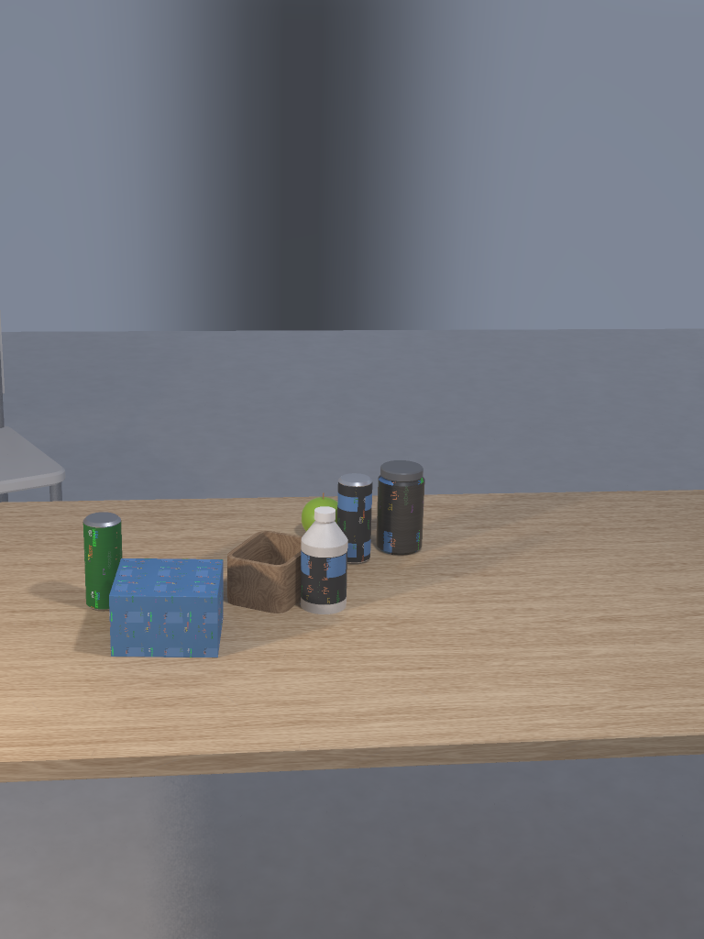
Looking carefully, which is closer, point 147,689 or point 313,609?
point 147,689

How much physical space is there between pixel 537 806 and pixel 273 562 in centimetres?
98.8

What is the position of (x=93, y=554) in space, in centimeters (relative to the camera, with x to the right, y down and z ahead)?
(-36.3, 11.9, 206.0)

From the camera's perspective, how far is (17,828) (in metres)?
2.780

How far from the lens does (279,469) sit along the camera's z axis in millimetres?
4810

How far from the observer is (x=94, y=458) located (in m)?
4.872

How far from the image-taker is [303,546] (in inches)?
82.02

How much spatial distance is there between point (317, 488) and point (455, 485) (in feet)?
1.453

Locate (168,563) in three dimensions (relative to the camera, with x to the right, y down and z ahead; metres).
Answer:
(-0.254, 0.130, 2.033)

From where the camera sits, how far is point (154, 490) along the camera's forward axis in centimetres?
459.5

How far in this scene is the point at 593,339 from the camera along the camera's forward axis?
664.6 centimetres

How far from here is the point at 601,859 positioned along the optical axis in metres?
2.728

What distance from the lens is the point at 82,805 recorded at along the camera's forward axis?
9.386ft

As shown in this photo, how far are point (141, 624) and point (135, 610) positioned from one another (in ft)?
0.070

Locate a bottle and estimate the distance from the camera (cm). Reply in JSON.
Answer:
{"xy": [324, 565], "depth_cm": 207.4}

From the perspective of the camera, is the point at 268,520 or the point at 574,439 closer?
the point at 268,520

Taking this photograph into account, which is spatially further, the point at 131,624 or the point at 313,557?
the point at 313,557

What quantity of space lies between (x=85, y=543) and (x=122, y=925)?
0.806 meters
